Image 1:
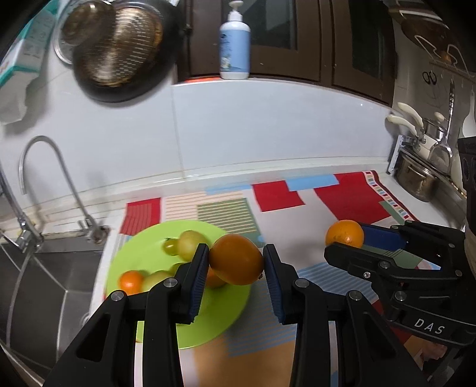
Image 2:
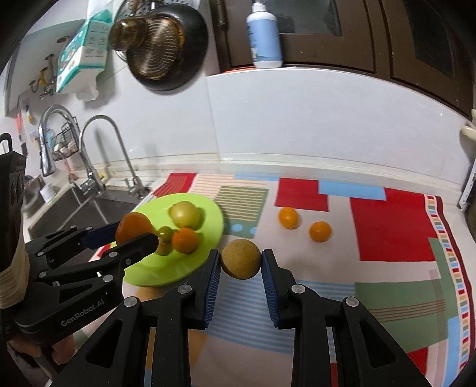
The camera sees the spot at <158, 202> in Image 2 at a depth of 372 millimetres.
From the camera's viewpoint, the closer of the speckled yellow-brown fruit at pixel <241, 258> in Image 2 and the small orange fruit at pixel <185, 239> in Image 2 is the speckled yellow-brown fruit.
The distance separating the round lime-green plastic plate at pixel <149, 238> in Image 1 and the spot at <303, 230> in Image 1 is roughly 281 millimetres.
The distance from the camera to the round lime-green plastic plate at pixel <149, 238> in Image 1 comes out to 291 millimetres.
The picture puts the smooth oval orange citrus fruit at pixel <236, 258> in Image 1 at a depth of 108 millimetres.
